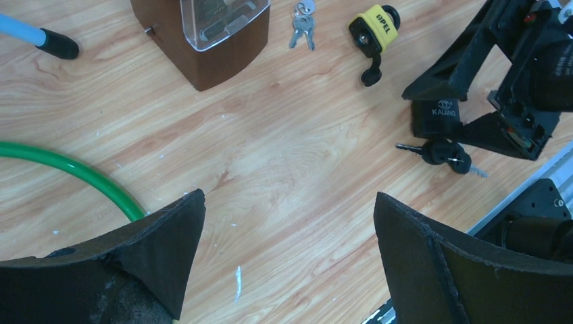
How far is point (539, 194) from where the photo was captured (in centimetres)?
37.8

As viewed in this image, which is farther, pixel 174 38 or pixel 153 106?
pixel 153 106

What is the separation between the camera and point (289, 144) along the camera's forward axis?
0.303 metres

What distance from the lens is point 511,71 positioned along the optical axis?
235 millimetres

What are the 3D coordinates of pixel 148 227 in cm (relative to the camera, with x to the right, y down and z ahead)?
(-4.6, 2.1, 9.4)

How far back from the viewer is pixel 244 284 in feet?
0.912

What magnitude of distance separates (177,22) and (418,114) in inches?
10.22

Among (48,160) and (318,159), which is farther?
(318,159)

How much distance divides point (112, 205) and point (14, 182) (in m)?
0.076

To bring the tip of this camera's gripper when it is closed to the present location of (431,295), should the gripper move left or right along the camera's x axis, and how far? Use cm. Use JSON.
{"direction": "right", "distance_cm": 4.5}

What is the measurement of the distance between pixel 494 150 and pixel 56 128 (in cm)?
42.3

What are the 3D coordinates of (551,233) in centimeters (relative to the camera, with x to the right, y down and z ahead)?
(27.3, 7.2, 30.4)

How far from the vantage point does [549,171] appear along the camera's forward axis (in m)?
0.399

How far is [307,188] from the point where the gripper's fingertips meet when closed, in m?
0.156

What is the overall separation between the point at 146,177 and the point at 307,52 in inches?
8.21

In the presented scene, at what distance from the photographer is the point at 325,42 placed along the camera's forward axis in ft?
1.068

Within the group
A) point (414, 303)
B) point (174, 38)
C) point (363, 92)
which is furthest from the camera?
point (363, 92)

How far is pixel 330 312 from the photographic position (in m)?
0.298

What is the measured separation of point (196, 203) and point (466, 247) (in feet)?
0.353

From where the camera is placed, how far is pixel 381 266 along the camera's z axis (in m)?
0.317

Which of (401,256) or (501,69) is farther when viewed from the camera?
(501,69)

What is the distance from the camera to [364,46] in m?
0.325

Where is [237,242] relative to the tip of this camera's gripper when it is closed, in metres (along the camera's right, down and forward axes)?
(-0.051, 0.057, 0.131)

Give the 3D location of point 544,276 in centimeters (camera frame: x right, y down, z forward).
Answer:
(4.4, 2.0, 5.1)

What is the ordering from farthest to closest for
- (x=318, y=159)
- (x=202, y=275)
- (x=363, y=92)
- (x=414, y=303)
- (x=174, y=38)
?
(x=363, y=92)
(x=318, y=159)
(x=202, y=275)
(x=174, y=38)
(x=414, y=303)

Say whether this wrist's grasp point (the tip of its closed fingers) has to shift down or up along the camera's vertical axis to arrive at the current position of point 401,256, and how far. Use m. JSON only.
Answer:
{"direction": "down", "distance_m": 0.018}

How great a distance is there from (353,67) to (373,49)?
2.7 centimetres
